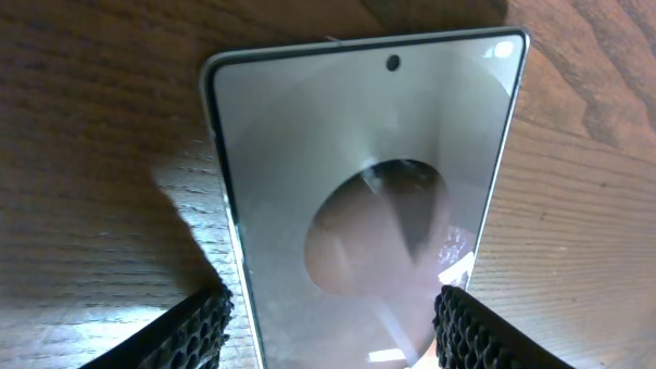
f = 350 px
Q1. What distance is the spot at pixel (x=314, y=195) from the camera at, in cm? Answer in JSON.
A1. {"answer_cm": 8.5}

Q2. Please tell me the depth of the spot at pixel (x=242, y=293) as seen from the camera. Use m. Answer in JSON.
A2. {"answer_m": 0.102}

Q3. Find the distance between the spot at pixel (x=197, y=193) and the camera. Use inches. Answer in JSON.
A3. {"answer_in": 3.2}

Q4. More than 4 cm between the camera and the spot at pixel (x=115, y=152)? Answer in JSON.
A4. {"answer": true}

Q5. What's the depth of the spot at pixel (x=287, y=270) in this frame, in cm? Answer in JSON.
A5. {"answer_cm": 9.3}

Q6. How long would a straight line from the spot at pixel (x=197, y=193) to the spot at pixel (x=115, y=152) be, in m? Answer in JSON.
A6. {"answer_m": 0.019}

